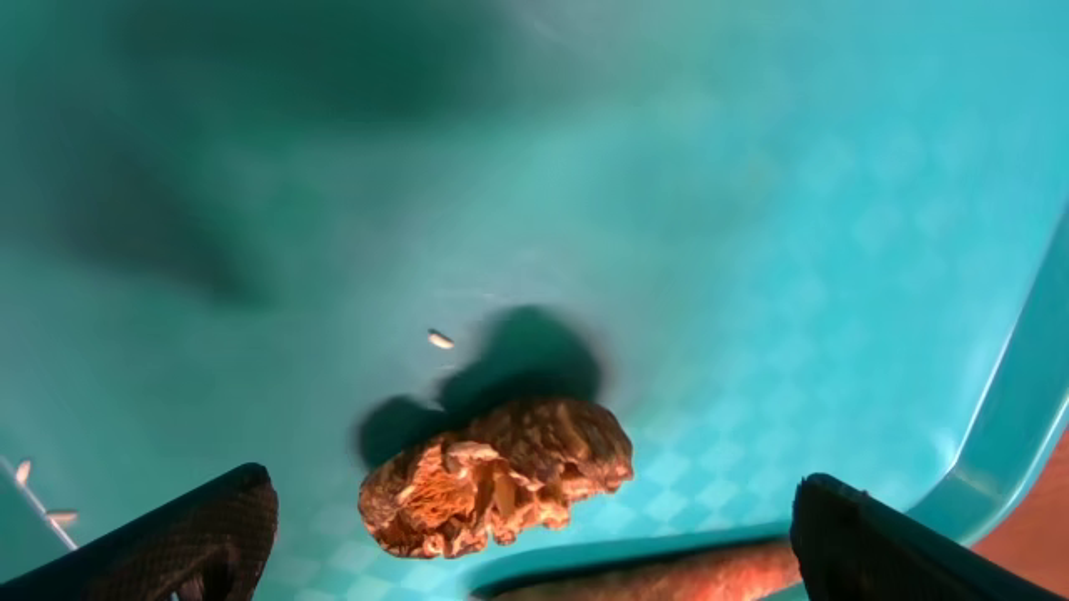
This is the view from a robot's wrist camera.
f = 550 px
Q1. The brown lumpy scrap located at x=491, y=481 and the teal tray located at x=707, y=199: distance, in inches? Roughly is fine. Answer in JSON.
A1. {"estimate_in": 3}

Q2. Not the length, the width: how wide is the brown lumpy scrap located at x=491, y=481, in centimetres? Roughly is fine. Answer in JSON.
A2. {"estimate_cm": 3}

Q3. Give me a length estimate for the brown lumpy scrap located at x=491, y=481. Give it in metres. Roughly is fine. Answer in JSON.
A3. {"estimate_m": 0.07}

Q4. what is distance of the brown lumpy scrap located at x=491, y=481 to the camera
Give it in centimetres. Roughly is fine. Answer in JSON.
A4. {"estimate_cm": 13}

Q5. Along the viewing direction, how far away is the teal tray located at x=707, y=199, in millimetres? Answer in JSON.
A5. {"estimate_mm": 123}

